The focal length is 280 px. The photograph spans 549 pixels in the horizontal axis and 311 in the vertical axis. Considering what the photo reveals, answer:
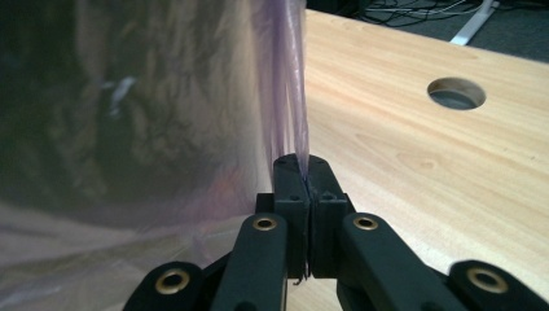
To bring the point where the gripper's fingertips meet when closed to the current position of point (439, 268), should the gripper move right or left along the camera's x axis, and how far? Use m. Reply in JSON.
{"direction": "right", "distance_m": 0.094}

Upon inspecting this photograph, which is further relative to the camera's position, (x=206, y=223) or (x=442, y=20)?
(x=442, y=20)

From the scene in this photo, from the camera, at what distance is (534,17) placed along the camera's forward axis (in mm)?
1439

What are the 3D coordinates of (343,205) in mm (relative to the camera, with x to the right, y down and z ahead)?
(19, 14, 77)

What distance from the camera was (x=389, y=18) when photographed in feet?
5.323

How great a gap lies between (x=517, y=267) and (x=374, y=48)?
0.256m

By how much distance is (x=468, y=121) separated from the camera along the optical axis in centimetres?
24.5

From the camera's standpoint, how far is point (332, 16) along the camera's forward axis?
399 millimetres

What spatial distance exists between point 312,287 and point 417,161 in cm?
12.9

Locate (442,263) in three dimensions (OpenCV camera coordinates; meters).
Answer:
(0.106, 0.068, 0.175)

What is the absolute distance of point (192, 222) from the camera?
205mm

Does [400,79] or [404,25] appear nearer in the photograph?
[400,79]

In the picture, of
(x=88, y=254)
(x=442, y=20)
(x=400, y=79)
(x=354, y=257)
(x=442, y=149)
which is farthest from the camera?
(x=442, y=20)

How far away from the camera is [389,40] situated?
34.0 cm

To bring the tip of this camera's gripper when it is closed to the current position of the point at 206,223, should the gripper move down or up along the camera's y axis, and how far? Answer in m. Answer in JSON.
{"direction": "down", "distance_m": 0.043}

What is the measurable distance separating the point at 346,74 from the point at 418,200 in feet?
0.534

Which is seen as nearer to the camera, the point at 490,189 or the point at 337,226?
the point at 337,226

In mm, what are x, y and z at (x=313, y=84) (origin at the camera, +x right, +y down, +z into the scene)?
(43, -76, 305)

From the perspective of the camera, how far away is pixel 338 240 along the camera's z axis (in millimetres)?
73

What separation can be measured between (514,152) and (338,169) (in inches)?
5.40

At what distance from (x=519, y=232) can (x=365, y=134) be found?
0.410 ft

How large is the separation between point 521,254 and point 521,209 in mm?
34

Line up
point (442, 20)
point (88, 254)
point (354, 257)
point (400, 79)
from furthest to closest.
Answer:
point (442, 20)
point (400, 79)
point (88, 254)
point (354, 257)

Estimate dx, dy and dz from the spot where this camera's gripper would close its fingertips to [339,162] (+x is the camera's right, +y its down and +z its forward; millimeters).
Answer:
(46, -1, 123)

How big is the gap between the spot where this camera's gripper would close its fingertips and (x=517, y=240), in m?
0.167

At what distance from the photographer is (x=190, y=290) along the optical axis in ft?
0.172

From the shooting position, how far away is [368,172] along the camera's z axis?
0.740ft
